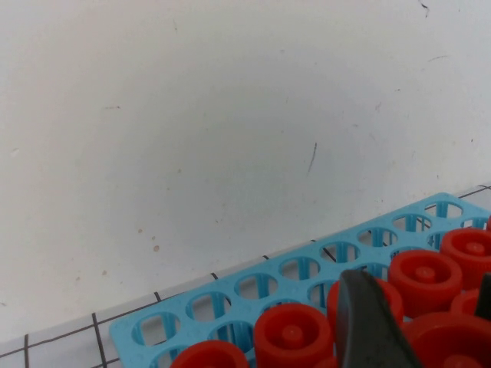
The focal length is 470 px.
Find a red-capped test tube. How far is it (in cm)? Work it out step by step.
Position in the image: (425, 276)
Opposite edges: (396, 287), (461, 273)
Apparent span = √((461 - 396)² + (287 - 273)²) = 66 px
True span ≈ 2.7 cm
Depth = focal length × true span / apparent span = 470 × 2.7 / 66 = 19.2 cm
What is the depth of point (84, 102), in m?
0.31
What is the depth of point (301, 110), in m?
0.38
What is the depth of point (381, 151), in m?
0.42
